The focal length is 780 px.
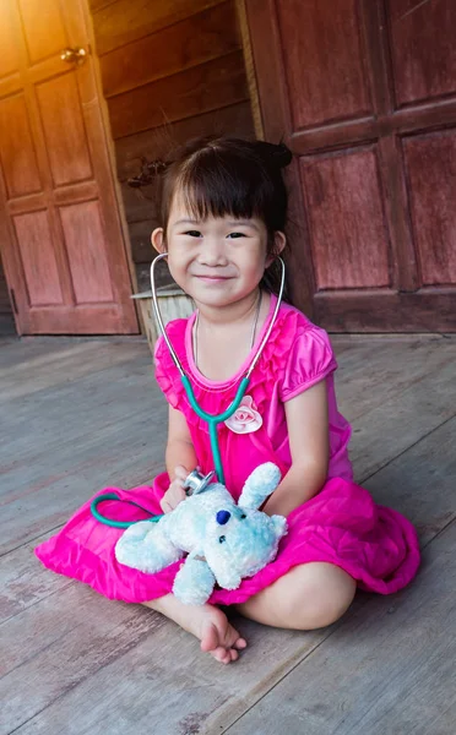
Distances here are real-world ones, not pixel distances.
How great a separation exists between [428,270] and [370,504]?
1711mm

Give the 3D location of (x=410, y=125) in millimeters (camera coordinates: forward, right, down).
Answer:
(2682, 626, -833)

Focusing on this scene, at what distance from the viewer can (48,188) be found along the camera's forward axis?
4191 millimetres

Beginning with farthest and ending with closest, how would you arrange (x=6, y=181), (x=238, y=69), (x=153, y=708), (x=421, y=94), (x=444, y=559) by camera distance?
(x=6, y=181)
(x=238, y=69)
(x=421, y=94)
(x=444, y=559)
(x=153, y=708)

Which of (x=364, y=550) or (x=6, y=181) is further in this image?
(x=6, y=181)

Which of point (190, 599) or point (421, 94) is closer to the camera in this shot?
point (190, 599)

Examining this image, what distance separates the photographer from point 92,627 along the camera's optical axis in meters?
1.25

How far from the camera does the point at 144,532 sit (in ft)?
4.17

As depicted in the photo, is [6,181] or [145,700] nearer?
[145,700]

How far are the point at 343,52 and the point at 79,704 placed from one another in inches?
95.4

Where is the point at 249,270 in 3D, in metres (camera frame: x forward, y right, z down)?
(1.24, 0.03, -0.16)

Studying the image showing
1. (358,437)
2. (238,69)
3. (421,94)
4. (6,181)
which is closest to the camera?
(358,437)

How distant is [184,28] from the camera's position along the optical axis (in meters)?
3.21

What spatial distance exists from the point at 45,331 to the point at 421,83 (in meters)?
2.70

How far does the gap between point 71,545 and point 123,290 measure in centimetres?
267

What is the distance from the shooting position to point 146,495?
59.4 inches

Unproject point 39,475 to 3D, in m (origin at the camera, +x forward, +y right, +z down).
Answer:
(2.06, -0.50, 0.29)

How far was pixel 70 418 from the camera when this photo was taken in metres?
2.62

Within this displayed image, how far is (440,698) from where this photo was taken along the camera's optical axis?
0.92 meters

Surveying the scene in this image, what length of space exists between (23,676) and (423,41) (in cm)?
229

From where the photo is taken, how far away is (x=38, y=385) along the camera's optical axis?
3.28 metres

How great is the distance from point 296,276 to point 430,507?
181 centimetres

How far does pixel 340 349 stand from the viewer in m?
2.94
